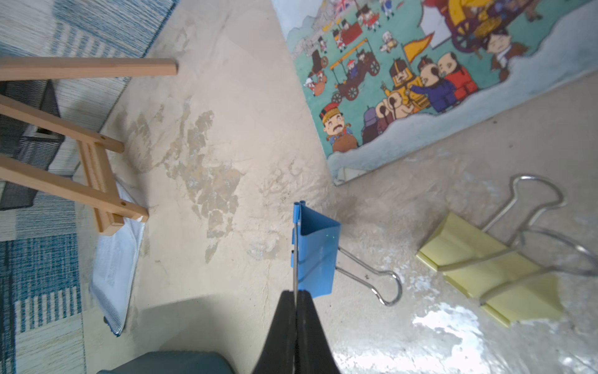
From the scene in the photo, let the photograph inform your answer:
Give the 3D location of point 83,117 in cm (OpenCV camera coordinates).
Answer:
(-46.8, -13.9, 46.2)

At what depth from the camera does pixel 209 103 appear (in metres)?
0.26

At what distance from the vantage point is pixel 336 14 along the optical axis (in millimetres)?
167

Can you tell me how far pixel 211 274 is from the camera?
254mm

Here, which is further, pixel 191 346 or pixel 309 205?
pixel 191 346

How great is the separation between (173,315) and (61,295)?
540 millimetres

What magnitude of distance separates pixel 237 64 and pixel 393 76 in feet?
0.56

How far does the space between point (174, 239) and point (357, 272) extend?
0.863ft

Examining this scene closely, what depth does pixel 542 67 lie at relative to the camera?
0.10 metres

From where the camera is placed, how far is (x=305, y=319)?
75 millimetres

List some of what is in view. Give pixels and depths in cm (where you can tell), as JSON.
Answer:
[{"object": "picture book", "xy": [405, 64], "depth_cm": 13.9}, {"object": "yellow clip", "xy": [486, 271], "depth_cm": 10.3}, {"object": "blue clip", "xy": [317, 249]}]

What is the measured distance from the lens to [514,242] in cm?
11.3

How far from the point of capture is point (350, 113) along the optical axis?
0.526ft

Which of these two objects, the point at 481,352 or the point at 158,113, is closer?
the point at 481,352

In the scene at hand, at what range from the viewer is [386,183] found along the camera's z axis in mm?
149

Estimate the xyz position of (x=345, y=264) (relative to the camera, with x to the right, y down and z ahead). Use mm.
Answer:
(39, 58, 164)

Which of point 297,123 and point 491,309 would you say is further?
point 297,123

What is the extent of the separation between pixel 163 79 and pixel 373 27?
319mm
